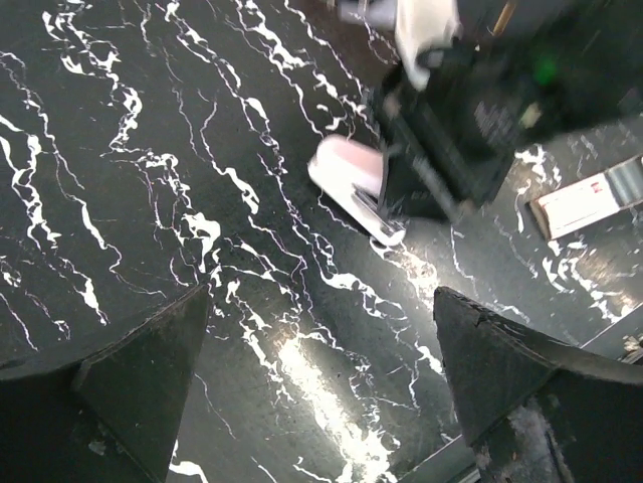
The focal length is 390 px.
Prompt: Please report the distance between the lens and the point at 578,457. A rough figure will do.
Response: 7 cm.

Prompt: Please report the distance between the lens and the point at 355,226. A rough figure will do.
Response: 37 cm.

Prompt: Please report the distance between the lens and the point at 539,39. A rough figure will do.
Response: 12 cm.

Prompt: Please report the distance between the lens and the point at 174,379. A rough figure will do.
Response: 12 cm.

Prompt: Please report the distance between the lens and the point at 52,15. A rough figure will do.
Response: 40 cm.

